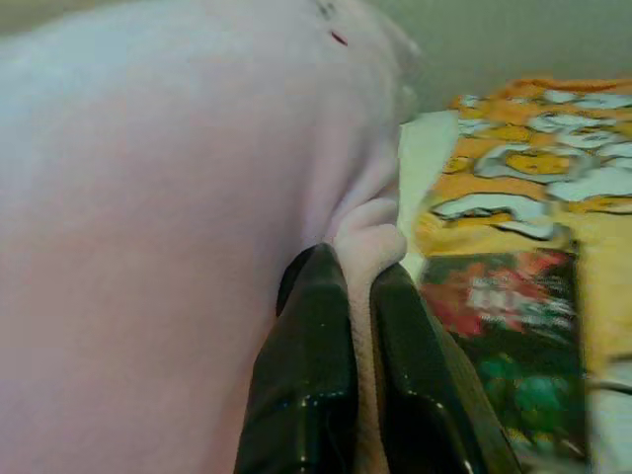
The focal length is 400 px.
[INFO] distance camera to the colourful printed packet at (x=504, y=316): 15 in
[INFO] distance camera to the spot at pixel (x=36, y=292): 3 in
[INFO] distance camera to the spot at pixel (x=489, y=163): 29 in
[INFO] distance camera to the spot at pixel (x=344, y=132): 5 in
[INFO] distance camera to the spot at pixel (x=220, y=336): 3 in
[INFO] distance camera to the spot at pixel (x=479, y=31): 35 in
